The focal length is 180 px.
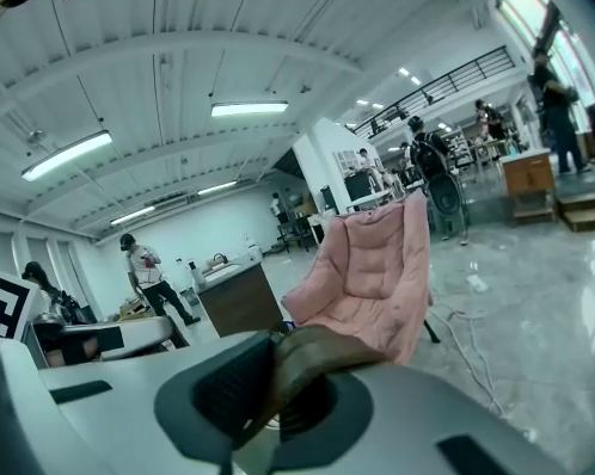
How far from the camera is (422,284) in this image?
22.70 inches

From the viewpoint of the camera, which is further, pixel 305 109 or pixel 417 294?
pixel 305 109

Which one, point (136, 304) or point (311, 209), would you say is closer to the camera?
point (136, 304)

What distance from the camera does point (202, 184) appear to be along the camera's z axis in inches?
162.31

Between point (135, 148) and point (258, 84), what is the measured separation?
204.6cm

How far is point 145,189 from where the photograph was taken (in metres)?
3.181

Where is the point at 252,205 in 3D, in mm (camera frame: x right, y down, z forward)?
(-1247, -905, 4935)

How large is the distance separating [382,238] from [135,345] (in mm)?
1055

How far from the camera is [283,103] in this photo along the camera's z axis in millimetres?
2308

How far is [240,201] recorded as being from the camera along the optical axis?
478.6 centimetres

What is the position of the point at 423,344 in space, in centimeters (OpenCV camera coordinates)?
(76.1, 60.8, 87.5)

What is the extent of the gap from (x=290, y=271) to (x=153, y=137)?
3199mm

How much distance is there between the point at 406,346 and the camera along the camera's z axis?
57.2 centimetres

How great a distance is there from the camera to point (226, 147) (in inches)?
133.81

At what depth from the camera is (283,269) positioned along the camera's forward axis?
3624mm

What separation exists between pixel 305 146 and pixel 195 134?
248.0cm

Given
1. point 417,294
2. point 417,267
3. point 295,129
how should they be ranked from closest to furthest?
point 417,294 → point 417,267 → point 295,129

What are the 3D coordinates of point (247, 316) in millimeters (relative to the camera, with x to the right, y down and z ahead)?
(-320, 530, 1099)

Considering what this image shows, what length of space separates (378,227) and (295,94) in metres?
2.918

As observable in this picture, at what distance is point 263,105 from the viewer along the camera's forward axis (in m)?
2.144

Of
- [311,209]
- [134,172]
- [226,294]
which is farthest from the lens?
[311,209]

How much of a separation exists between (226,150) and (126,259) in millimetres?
2950

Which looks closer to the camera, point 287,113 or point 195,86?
point 195,86
